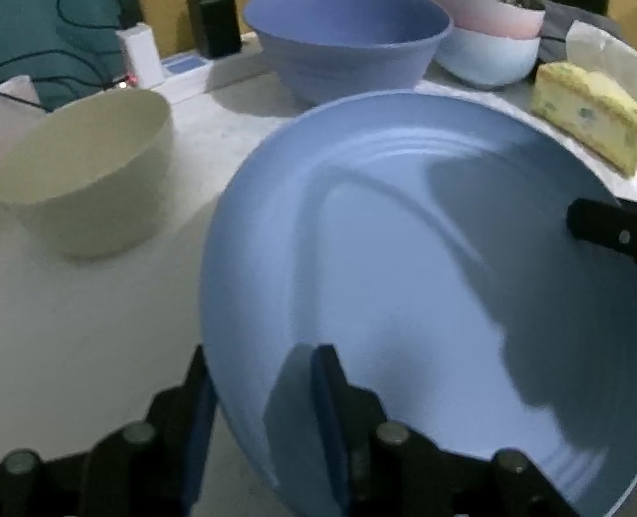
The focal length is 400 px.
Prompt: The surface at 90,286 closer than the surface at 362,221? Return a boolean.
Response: False

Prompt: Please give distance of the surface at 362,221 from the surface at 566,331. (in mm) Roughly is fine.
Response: 102

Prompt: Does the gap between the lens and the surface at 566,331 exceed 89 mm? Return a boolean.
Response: True

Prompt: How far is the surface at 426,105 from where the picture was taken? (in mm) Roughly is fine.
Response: 175

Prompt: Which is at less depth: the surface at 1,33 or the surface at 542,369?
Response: surface at 542,369

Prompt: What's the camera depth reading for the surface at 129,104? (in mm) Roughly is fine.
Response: 230

